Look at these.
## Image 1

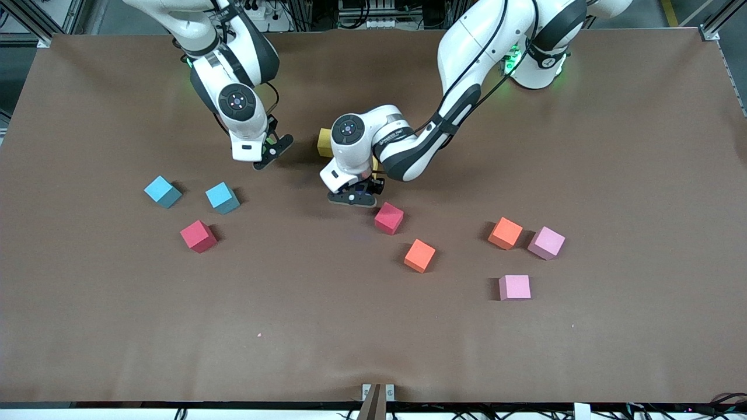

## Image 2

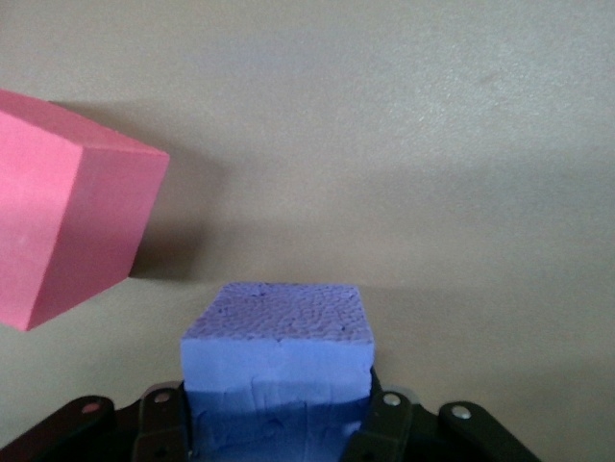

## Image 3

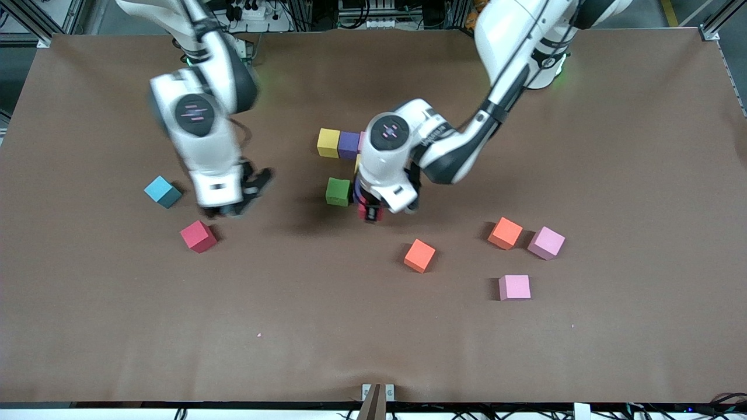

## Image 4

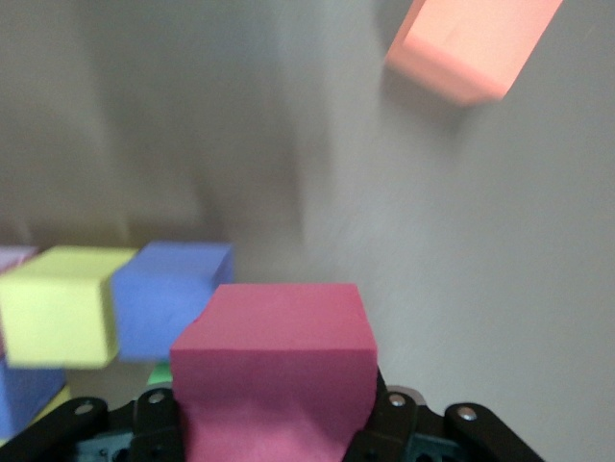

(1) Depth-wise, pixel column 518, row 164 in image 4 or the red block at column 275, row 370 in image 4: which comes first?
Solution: The red block at column 275, row 370 in image 4, by the look of it.
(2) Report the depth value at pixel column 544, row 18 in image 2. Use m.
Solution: Roughly 0.146 meters.
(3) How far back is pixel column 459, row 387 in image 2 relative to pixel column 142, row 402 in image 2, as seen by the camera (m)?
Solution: My estimate is 0.061 meters.
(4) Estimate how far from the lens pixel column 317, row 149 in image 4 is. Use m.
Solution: Roughly 0.259 meters.
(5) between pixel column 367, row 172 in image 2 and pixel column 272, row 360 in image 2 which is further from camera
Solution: I'd go with pixel column 367, row 172 in image 2.
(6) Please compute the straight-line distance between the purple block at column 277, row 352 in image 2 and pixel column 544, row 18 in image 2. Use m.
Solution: About 0.162 meters apart.
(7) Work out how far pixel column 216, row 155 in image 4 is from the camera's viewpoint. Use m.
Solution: It's about 0.259 meters away.
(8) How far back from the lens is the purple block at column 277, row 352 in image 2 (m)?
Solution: The depth is 0.108 meters.
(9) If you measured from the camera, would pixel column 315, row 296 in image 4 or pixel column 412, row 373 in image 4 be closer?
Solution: Pixel column 315, row 296 in image 4.
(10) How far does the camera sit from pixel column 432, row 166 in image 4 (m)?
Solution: 0.263 meters from the camera.
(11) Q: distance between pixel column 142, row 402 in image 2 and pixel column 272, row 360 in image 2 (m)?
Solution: roughly 0.042 meters
